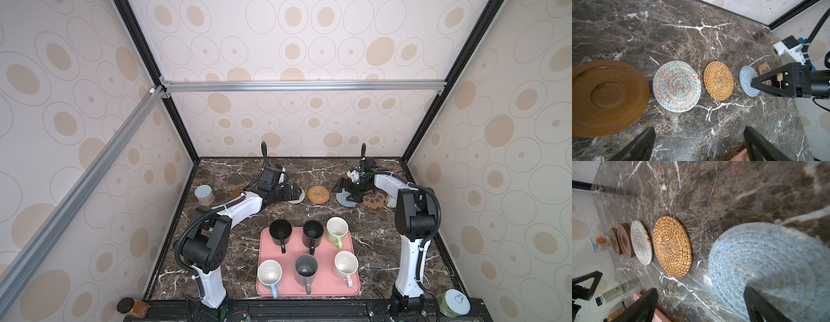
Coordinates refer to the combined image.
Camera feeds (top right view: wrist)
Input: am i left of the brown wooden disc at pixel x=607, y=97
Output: No.
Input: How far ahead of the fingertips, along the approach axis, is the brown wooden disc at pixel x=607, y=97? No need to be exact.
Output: 5 centimetres from the fingertips.
